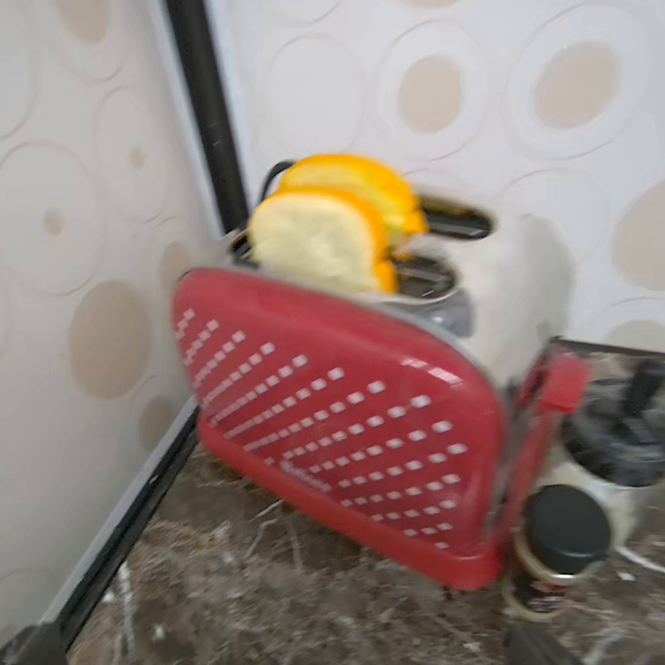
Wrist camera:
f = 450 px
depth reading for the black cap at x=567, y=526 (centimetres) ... 23.5
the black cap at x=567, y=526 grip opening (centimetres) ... 4.2
